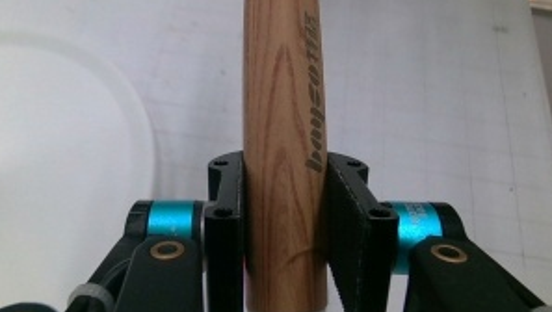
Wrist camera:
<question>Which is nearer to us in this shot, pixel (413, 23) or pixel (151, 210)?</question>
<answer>pixel (151, 210)</answer>
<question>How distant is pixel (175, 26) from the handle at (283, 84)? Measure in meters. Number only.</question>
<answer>0.202</answer>
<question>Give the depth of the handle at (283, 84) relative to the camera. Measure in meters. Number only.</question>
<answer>0.088</answer>
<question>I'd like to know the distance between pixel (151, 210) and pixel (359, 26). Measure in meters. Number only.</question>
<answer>0.227</answer>
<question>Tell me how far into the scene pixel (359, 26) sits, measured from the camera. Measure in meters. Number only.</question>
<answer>0.273</answer>
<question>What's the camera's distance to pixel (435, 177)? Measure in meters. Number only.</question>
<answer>0.226</answer>
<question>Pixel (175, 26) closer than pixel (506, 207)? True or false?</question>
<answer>False.</answer>
